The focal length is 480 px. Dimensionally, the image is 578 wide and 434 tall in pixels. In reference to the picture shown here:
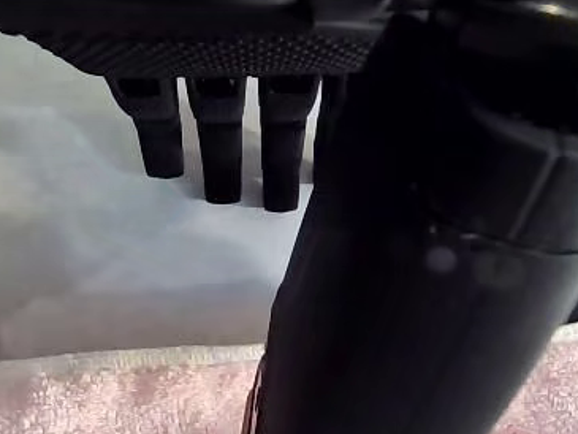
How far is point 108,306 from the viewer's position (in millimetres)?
200

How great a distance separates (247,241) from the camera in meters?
0.209

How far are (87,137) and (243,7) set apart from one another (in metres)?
0.169

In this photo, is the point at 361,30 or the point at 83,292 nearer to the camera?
the point at 361,30

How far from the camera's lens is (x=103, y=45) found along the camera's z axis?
67 mm

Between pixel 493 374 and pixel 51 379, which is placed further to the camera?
pixel 51 379

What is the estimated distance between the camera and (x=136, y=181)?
20.3cm

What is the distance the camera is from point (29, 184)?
0.199m

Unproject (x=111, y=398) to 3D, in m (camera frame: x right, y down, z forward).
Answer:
(-0.052, 0.054, 0.141)

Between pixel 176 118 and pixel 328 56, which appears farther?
pixel 176 118

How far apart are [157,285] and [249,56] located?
153mm

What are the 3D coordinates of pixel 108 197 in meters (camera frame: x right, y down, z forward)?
(-0.076, -0.008, 0.202)

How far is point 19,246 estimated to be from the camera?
0.652 feet

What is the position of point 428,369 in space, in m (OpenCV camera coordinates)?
(0.015, 0.017, 0.052)

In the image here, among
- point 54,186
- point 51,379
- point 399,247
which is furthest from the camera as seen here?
point 54,186

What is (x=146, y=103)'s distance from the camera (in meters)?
0.142

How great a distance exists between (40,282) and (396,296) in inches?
7.42

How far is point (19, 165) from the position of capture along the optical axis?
198 mm

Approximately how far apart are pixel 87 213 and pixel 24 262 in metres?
0.032

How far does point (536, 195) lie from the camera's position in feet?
0.142

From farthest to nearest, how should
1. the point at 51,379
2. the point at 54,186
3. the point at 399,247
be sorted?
the point at 54,186
the point at 51,379
the point at 399,247

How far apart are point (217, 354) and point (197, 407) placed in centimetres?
1.7
